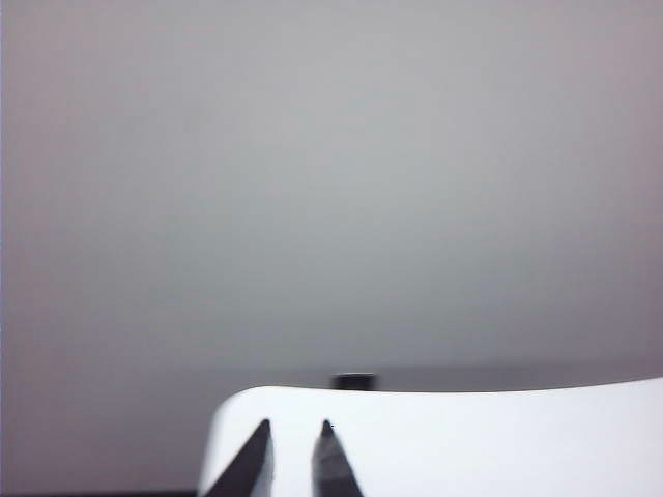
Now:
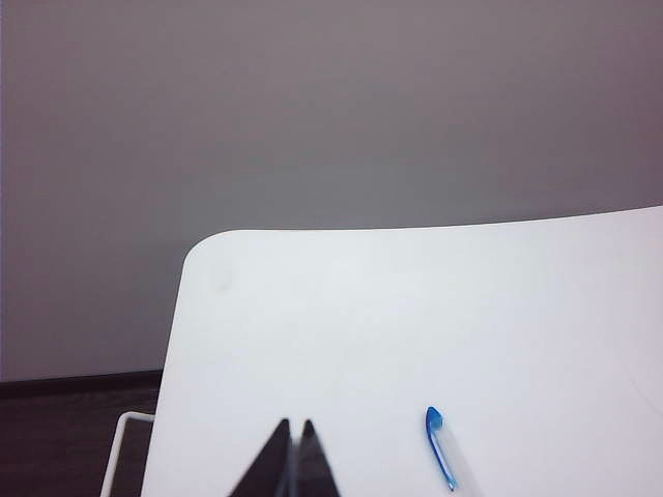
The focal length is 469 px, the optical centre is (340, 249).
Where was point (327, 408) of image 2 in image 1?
out of view
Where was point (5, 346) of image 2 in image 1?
[21, 462]
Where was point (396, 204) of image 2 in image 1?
[400, 350]
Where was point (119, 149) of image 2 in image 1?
[162, 294]
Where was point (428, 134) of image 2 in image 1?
[429, 293]
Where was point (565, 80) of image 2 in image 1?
[546, 257]
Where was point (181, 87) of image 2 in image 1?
[223, 248]
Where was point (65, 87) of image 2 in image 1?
[126, 244]
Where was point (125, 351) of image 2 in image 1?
[132, 475]
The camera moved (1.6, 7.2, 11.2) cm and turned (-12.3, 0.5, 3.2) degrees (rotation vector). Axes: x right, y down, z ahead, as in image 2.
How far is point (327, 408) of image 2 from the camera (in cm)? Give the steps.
Match in image 1: out of view, so can't triangulate
Depth ≈ 32.2 cm
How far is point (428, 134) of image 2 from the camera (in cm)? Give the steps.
Match in image 1: (429, 293)
Lens distortion: small
Corrected for the turn = (429, 293) rotated by (12.3, -0.5, -3.2) degrees = (425, 187)
Shift in y = 187 - 134 = 53 px
Pixels from centre = 187 - 249 = -62 px
Depth = (focal length × move down - pixels from centre × move ahead) / shift = (469 × 7.2 - (-62) × 11.2) / 53 = (3376.8 - (-694.4)) / 53 = 4071.2 / 53 = 76.8 cm
